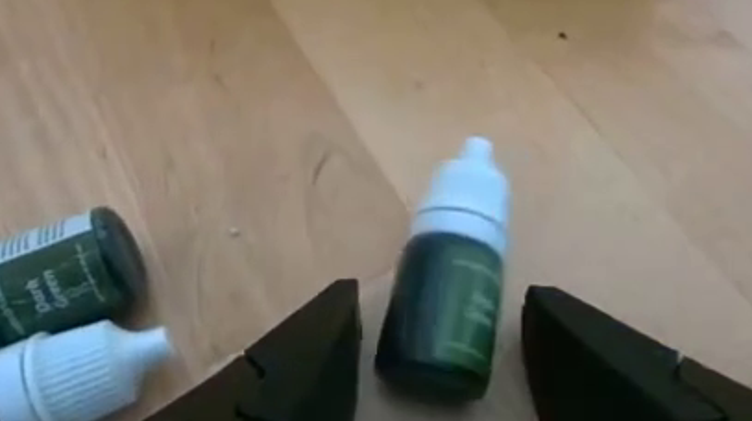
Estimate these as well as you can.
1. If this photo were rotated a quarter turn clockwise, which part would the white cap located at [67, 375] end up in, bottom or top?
top
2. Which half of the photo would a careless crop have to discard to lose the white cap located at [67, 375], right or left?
left
